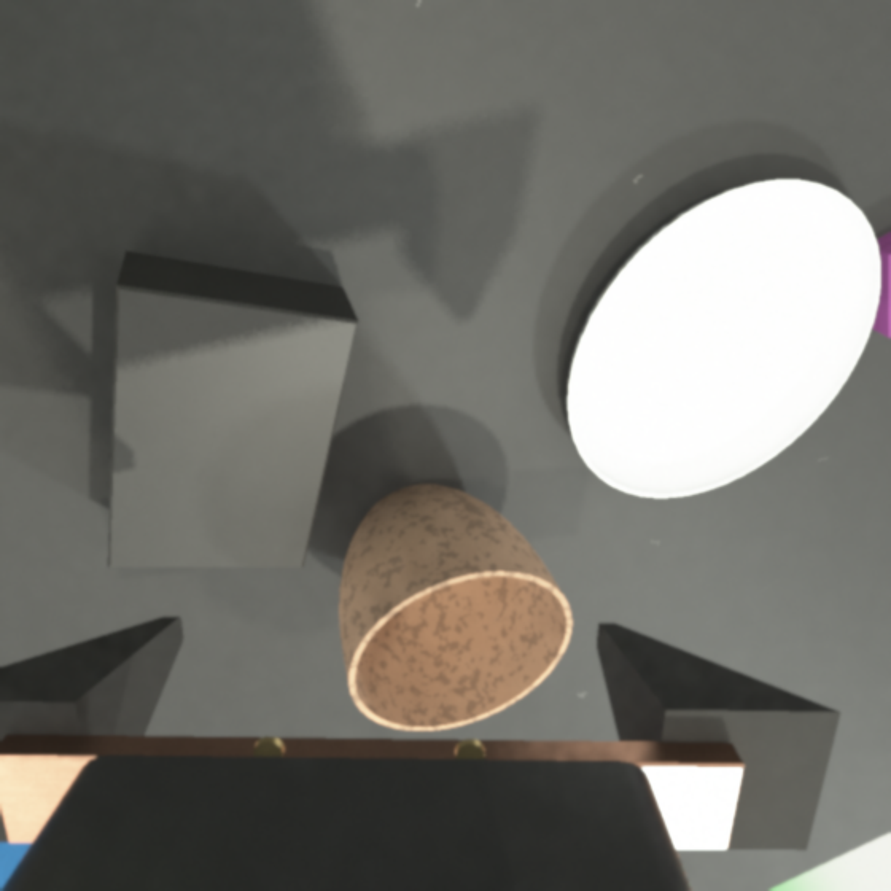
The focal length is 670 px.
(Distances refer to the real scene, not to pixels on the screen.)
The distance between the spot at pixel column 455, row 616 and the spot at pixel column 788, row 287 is 185 millimeters.
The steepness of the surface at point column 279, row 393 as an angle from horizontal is 0 degrees.
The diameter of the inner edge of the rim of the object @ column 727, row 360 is 129 millimeters.
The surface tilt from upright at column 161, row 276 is 0 degrees.
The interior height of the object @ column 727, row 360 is 9 millimeters.
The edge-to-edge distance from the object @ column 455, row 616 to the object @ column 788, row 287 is 40 millimeters.
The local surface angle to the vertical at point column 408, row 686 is 3 degrees.
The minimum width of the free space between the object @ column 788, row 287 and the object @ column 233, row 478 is 82 millimeters.
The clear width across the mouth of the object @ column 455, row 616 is 74 millimeters.
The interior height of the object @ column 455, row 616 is 62 millimeters.
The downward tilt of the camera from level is 52 degrees.
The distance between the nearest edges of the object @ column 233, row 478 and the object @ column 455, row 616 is 14 millimeters.
